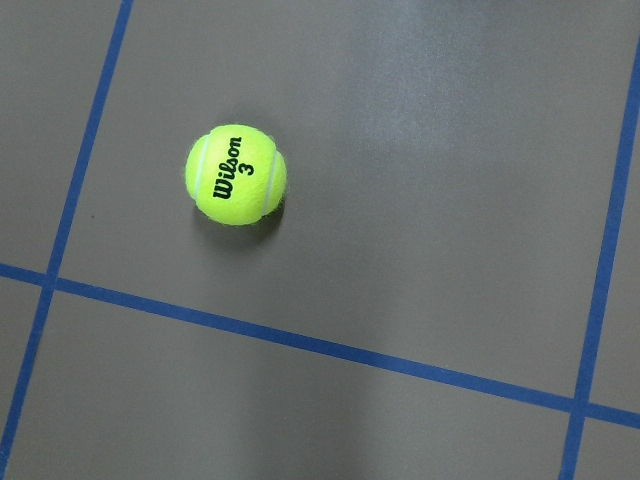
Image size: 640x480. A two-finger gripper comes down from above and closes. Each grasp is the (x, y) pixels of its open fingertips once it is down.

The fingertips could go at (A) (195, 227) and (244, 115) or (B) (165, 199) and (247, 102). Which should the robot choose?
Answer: A

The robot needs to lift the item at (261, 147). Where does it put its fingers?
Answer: [[198, 227], [280, 129]]

